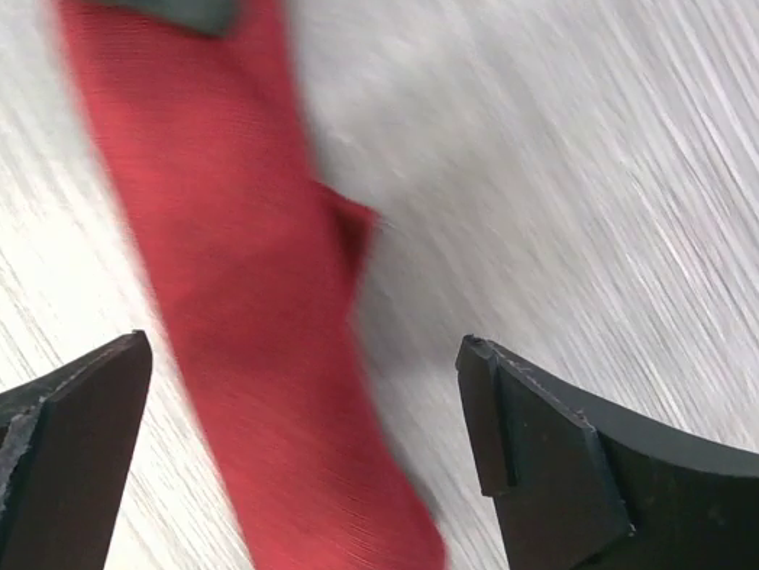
Distance the end effector must still advance to come level with the cloth at (x=252, y=251) in cm? No need to be exact. Answer in JSON.
Answer:
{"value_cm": 3}
